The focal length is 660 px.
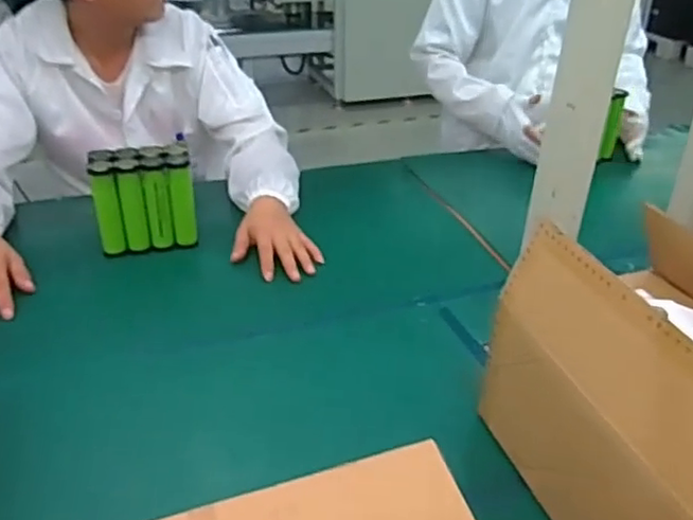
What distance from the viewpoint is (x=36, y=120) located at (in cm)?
116.2

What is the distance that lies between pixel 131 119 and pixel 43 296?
1.479 ft

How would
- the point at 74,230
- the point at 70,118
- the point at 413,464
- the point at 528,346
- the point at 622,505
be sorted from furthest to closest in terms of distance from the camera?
the point at 70,118
the point at 74,230
the point at 528,346
the point at 622,505
the point at 413,464

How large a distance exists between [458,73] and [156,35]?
60.5 centimetres

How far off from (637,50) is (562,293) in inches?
46.01

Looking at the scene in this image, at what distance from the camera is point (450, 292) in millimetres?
911

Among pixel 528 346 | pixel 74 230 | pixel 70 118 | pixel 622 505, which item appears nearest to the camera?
pixel 622 505

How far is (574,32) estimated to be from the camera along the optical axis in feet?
1.932

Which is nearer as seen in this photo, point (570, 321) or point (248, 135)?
point (570, 321)

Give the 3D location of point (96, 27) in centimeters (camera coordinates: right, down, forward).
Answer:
(-43.0, -40.3, 114.9)

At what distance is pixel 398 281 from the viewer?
943 mm

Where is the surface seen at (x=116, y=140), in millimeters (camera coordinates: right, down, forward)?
(-423, -220, 1223)

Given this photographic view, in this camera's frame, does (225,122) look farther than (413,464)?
Yes

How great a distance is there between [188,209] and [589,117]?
59.3cm

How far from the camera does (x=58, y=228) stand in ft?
3.442

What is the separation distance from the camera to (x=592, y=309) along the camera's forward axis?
53.0 cm

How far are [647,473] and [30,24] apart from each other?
1.159m

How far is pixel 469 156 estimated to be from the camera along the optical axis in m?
1.398

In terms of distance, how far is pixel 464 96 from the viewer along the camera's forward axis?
4.302ft

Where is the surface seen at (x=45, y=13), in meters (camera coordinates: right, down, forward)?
(-0.534, -0.438, 1.182)

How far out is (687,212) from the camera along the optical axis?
0.725 meters

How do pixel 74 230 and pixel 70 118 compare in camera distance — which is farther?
pixel 70 118

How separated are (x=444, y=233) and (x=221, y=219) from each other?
14.20 inches
